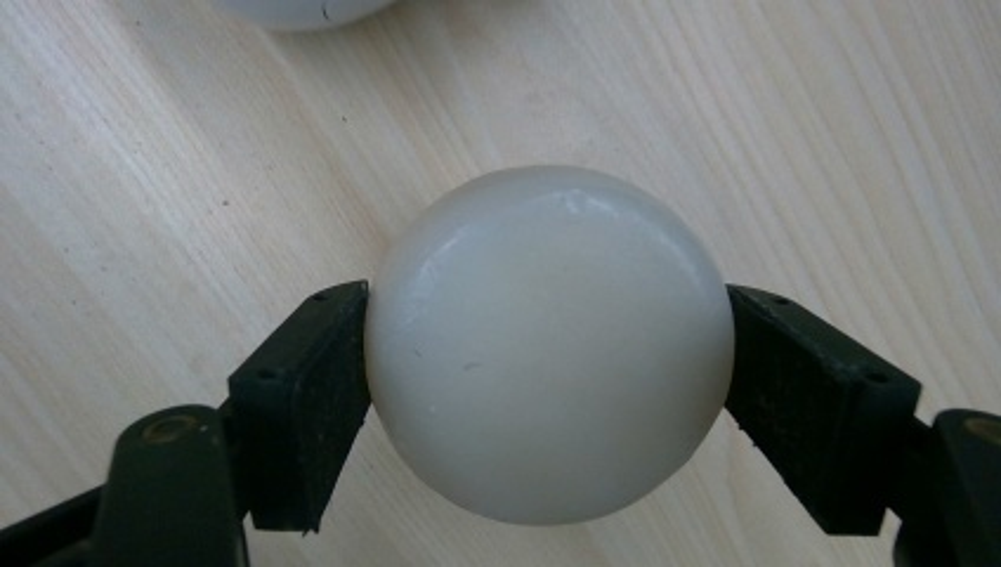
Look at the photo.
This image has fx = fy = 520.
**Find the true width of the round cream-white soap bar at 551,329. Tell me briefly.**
5.9 centimetres wide.

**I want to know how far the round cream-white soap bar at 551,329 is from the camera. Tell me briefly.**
Estimated at 7.6 centimetres.

